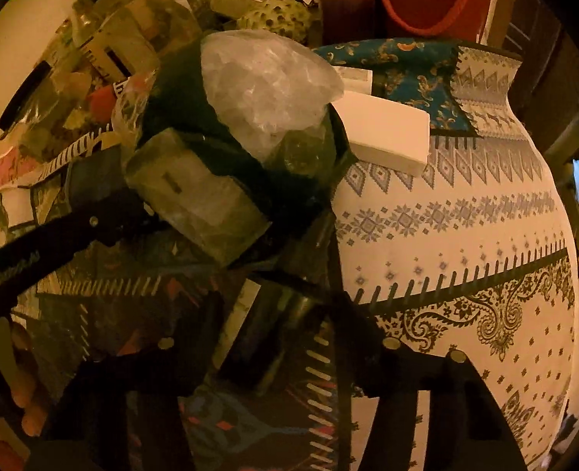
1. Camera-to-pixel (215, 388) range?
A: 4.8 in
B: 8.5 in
A: 4.8 in
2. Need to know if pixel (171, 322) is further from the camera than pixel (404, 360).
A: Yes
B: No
A: Yes
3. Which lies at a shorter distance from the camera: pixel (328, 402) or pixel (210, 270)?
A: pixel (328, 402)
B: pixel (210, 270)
A: pixel (328, 402)
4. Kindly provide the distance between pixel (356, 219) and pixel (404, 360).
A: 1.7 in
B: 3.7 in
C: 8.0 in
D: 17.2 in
B: 3.7 in
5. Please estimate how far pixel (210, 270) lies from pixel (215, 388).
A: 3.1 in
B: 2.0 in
A: 3.1 in
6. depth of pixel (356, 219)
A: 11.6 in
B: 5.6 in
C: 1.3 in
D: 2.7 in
B: 5.6 in
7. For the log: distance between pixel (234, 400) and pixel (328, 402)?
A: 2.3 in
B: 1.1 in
A: 2.3 in
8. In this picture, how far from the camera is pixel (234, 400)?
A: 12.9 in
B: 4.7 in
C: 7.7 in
B: 4.7 in
